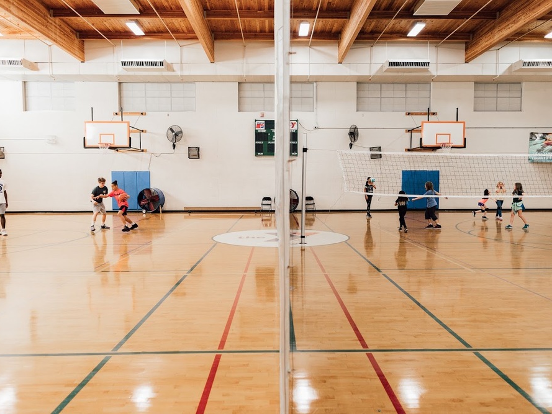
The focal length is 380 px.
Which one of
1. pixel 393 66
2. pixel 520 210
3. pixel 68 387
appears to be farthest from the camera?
pixel 393 66

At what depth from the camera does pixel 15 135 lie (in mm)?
16451

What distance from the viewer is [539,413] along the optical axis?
229 cm

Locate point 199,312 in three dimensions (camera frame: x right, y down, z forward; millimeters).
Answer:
(-814, 1118, 4073)

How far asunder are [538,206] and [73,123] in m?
20.6

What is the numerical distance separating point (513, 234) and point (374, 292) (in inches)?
276

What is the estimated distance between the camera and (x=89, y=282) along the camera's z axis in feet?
17.5

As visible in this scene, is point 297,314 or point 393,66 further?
point 393,66

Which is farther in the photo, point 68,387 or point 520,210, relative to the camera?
point 520,210

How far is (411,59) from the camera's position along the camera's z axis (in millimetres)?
15701

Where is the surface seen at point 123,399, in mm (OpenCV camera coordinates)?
(-973, 1233, 2475)

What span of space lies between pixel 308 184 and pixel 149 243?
929cm

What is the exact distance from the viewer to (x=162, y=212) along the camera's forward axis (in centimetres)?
1666

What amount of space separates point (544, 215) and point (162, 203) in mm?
15616

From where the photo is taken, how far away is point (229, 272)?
19.0 feet

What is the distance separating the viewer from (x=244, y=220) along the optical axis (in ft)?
45.4

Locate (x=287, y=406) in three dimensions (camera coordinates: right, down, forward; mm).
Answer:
(62, 1109, 2124)

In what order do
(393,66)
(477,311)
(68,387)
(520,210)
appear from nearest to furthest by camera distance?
(68,387) < (477,311) < (520,210) < (393,66)

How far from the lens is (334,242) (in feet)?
28.2

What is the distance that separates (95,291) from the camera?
4875 mm

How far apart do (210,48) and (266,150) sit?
15.1 ft

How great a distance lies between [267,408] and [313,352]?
893 mm

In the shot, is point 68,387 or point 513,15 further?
point 513,15
